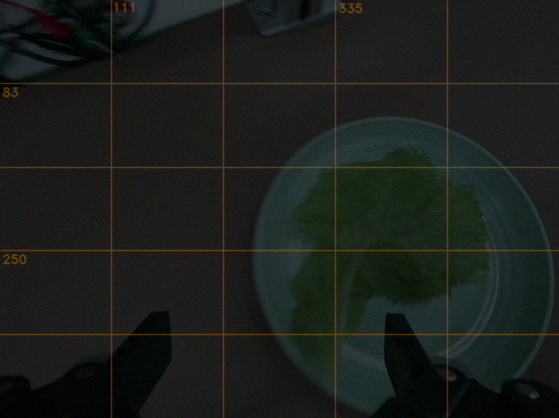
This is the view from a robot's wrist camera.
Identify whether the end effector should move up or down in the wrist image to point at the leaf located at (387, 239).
up

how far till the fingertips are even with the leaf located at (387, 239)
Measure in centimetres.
roughly 8.4 centimetres

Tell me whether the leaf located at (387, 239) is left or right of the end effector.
right

